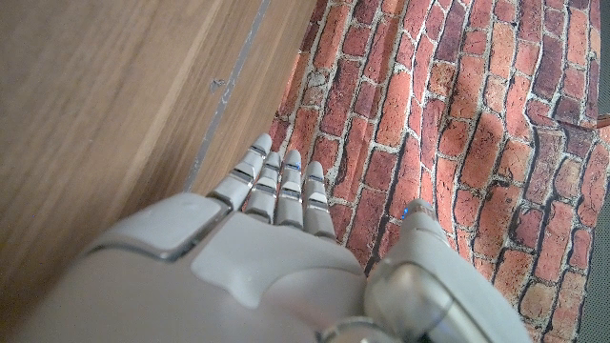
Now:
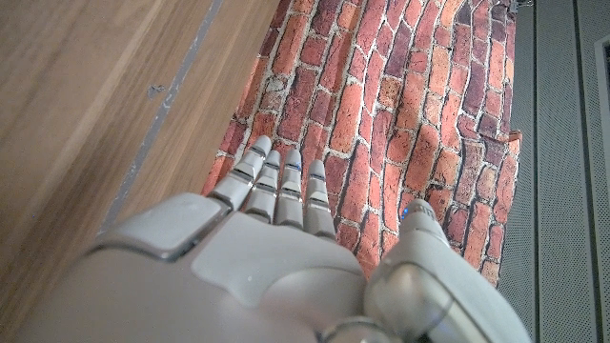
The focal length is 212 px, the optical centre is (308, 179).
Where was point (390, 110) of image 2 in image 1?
[442, 98]
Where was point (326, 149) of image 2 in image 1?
[372, 143]
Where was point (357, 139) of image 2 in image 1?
[407, 132]
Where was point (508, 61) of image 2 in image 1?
[593, 31]
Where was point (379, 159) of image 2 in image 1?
[431, 153]
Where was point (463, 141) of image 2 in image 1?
[535, 130]
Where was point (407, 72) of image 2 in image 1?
[462, 56]
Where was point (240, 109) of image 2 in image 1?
[282, 106]
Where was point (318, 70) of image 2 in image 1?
[362, 60]
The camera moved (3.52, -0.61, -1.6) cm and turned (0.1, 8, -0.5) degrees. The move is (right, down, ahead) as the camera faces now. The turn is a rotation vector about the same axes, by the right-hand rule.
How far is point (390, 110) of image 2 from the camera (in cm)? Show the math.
In image 1: (442, 98)
Lens distortion: small, but non-square pixels can throw off triangulation
Estimated depth: about 63.5 cm
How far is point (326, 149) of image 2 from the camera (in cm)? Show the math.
In image 1: (372, 143)
Lens distortion: small
Corrected for the turn = (372, 143) rotated by (-0.1, -8, 0.5) degrees = (341, 145)
Shift in x = 341 - 326 = 15 px
Pixels from centre = 341 - 308 = 33 px
Depth = (focal length * move right - pixels from centre * move ahead) / shift = (212 * 3.52 - 33 * (-1.6)) / 15 = (746.24 - (-52.8)) / 15 = 799.04 / 15 = 53.3 cm
